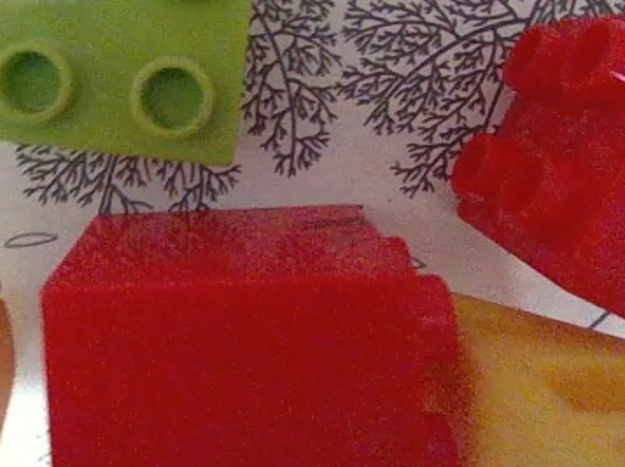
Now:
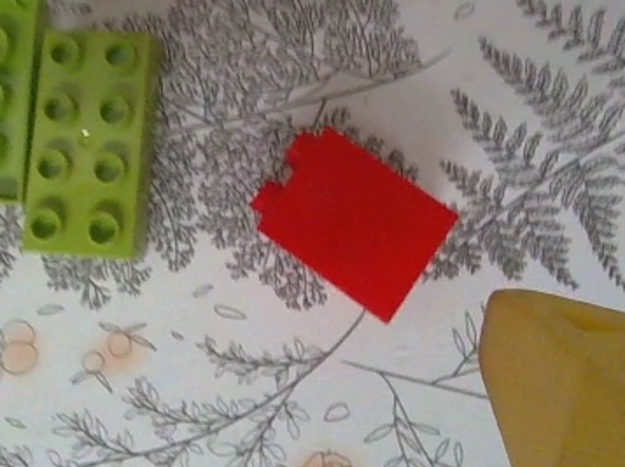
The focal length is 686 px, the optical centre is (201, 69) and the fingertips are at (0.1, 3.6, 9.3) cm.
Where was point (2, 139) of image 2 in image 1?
out of view
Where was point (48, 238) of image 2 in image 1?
[39, 111]
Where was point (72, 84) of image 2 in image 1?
out of view
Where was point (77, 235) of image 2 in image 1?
[113, 109]
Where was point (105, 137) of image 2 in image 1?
out of view
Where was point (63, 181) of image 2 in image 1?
out of view
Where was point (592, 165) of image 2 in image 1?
out of view
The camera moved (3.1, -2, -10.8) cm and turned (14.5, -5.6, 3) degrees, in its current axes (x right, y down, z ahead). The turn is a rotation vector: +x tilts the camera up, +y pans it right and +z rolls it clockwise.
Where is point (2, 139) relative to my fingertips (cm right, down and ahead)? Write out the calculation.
In image 1: out of view, so can't triangulate
Depth by eye ≈ 20.5 cm
Right of the camera = (x - centre x) × depth / focal length = (2 - 201) × 20.5 / 686 = -5.9 cm
Down from the camera = (y - centre y) × depth / focal length = (139 - 69) × 20.5 / 686 = 2.1 cm
Offset = (right, down, depth) - fingertips = (-5.9, 2.1, 20.5) - (0.1, 3.6, 9.3) = (-6.0, -1.5, 11.2) cm
Would closing now pinch that exact spot? no
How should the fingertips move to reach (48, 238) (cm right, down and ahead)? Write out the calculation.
In image 1: (39, 111)
Lens distortion: small
With the camera's turn undone = (39, 111) rotated by (-14.5, 5.6, -3) degrees = (110, 297)
Shift in x = 110 - 48 = 62 px
Pixels from centre = 110 - 201 = -91 px
Depth = (focal length × move right - pixels from centre × move ahead) / shift = (686 × 3.1 - (-91) × (-10.8)) / 62 = (2126.6 - 982.8) / 62 = 1143.8 / 62 = 18.4 cm
Right of the camera = (x - centre x) × depth / focal length = (48 - 201) × 18.4 / 686 = -4.1 cm
Down from the camera = (y - centre y) × depth / focal length = (238 - 69) × 18.4 / 686 = 4.5 cm
Offset = (right, down, depth) - fingertips = (-4.1, 4.5, 18.4) - (0.1, 3.6, 9.3) = (-4.2, 0.9, 9.1) cm
Would closing now pinch that exact spot? no
